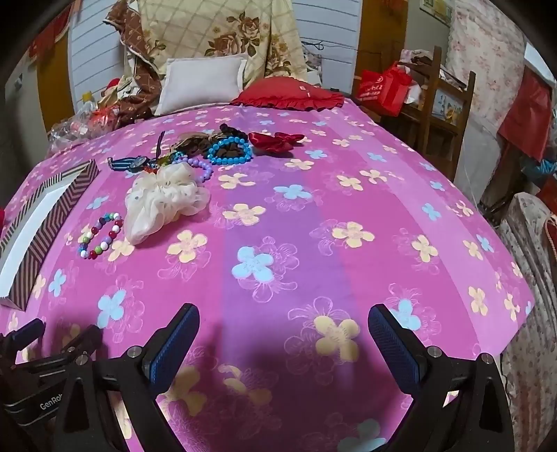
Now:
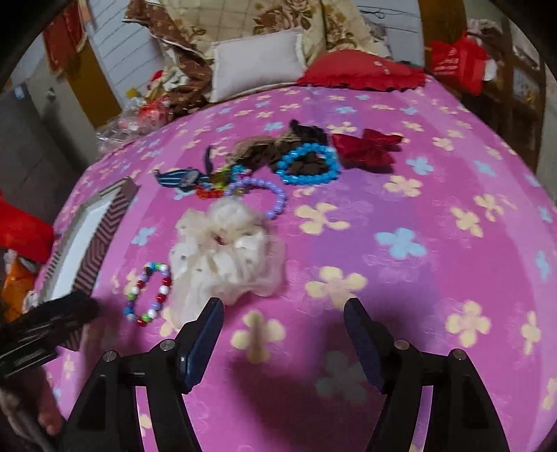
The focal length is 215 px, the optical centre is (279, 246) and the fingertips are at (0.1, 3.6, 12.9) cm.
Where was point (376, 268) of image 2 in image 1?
[273, 204]
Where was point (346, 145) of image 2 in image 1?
[259, 138]
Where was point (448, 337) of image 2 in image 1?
[335, 240]
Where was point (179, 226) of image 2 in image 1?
[133, 184]
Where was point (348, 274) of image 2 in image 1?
[253, 207]
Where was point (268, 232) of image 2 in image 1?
[198, 186]
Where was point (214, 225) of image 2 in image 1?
[162, 180]
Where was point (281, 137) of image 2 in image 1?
[213, 134]
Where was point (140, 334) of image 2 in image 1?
[91, 265]
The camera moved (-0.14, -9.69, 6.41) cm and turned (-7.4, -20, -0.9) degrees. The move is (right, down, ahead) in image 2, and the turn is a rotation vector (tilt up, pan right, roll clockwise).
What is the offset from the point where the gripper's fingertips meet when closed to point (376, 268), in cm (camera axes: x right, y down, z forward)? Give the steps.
In image 1: (273, 204)
Lens distortion: small
Without the rotation = (273, 204) rotated by (7.4, 20, 0.9) degrees = (353, 171)
Shift in y = 171 − 268 = -97 px
Pixels from centre = 171 − 246 = -75 px
Depth = (focal length × move down − pixels from centre × move ahead) / shift = (215 × (-9.69) − (-75) × 6.41) / (-97) = (-2083.35 − (-480.75)) / (-97) = -1602.6 / (-97) = 16.5 cm
Right of the camera ≈ 8.0 cm
Down from the camera ≈ 1.8 cm
Offset = (right, down, depth) − fingertips = (8.0, 1.8, 16.5) − (0.1, 3.6, 12.9) = (7.9, -1.8, 3.6) cm
Would closing now pinch that exact spot? no
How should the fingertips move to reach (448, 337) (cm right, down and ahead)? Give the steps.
In image 1: (335, 240)
Lens distortion: too large to triangulate
Estimated depth ≈ 11.1 cm
Right of the camera ≈ 12.5 cm
Down from the camera ≈ 6.7 cm
Offset = (right, down, depth) − fingertips = (12.5, 6.7, 11.1) − (0.1, 3.6, 12.9) = (12.4, 3.1, -1.8) cm
Would closing now pinch that exact spot? no
